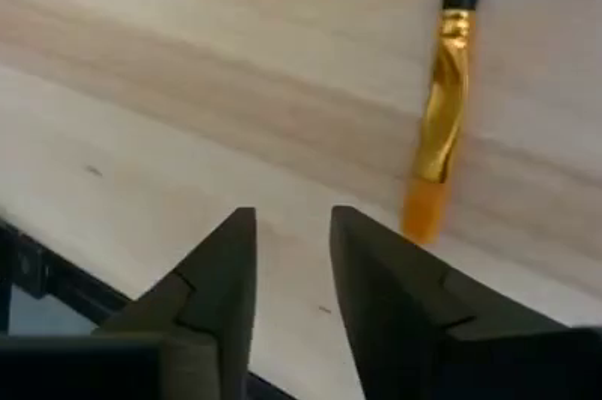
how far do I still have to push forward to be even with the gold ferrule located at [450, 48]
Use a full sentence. Along the gripper's pointing direction, the gold ferrule located at [450, 48] lies ahead of the fingertips by 0.4in.
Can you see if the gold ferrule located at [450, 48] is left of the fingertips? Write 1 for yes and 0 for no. 0
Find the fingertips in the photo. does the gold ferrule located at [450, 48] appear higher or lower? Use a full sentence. The gold ferrule located at [450, 48] is higher in the photo.
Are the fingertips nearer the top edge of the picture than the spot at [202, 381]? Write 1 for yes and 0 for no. 1.
